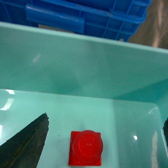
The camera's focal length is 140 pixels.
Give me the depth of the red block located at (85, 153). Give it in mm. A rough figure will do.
113 mm
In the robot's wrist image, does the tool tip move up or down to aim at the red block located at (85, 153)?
Down
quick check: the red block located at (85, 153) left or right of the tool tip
Left
